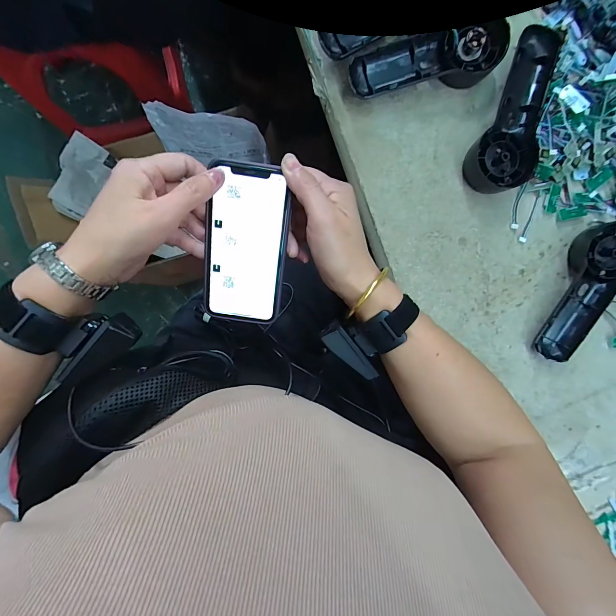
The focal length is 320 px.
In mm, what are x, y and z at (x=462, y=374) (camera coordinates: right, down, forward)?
(137, 59, 285)

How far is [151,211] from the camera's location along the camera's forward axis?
0.801 feet

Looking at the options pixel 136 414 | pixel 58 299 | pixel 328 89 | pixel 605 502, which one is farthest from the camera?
pixel 605 502

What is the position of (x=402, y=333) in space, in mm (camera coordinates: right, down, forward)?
(85, 23, 291)

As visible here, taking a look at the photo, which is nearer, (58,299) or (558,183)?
(58,299)

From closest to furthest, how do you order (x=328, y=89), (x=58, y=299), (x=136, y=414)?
(x=58, y=299), (x=136, y=414), (x=328, y=89)

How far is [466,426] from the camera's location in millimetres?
281

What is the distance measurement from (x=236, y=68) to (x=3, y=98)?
720 mm

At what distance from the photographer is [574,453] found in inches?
14.23

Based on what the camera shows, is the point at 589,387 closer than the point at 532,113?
No

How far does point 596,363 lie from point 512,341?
0.099 m

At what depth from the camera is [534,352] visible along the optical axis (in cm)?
34.9

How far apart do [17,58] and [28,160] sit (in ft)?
1.578

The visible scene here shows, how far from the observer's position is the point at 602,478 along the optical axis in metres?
0.358

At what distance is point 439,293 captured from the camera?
1.130 feet

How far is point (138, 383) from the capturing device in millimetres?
298

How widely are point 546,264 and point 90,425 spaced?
1.549ft

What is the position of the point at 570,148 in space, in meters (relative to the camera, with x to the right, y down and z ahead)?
(0.266, -0.161, 0.326)

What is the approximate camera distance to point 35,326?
0.771 feet

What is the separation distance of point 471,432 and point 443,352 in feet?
0.236

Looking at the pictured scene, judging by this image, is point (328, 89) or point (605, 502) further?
point (605, 502)

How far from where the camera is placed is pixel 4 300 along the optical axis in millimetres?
227

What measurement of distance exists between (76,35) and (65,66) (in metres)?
0.652
